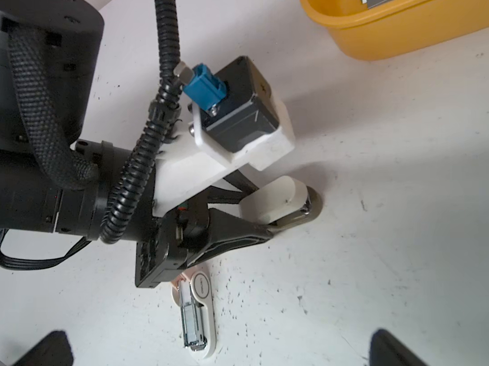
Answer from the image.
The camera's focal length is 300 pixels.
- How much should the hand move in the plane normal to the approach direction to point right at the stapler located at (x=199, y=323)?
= left: 0.6 in, down: 5.5 in
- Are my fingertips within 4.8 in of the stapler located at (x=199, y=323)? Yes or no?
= no
